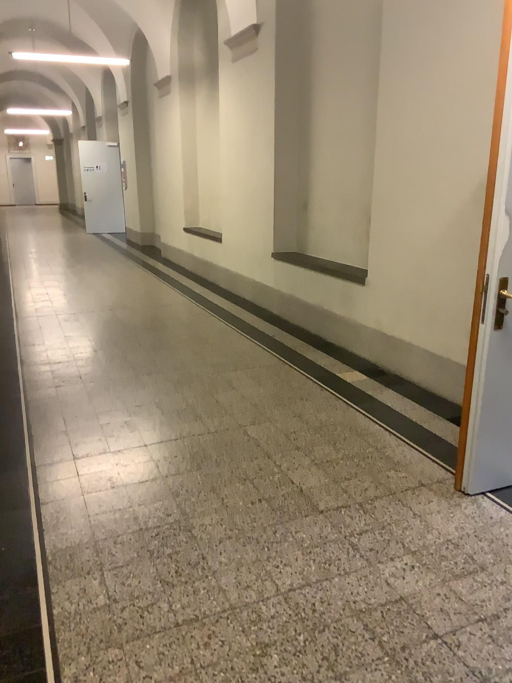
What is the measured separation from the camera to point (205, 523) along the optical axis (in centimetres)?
255

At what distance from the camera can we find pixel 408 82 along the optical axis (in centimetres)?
398

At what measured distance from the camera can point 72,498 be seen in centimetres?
272

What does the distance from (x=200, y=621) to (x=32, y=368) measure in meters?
3.09

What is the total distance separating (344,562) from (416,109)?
10.0ft

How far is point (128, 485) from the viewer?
9.33 feet

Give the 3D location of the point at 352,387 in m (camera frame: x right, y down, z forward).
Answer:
(0.72, 0.39, 4.21)

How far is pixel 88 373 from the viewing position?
174 inches

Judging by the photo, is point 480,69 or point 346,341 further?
point 346,341

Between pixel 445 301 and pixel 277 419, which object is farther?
pixel 445 301

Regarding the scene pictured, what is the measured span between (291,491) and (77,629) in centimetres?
119

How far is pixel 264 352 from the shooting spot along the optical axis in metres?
4.99

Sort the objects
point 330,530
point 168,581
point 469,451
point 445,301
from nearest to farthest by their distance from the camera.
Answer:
point 168,581, point 330,530, point 469,451, point 445,301

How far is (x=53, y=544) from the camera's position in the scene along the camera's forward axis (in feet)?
7.87

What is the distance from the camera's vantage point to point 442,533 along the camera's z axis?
247cm

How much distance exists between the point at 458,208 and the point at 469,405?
1552 mm

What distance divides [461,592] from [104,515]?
1.55 meters

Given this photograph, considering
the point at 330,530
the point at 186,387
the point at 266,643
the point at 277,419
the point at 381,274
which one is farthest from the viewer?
the point at 381,274

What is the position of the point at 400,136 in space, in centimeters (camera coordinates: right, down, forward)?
(106, -144, 412)

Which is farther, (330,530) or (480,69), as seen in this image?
(480,69)

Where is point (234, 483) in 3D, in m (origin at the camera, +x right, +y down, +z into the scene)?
(-0.10, 0.76, 2.87)

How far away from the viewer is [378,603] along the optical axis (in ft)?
6.81

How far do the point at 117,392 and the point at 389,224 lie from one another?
7.88 feet
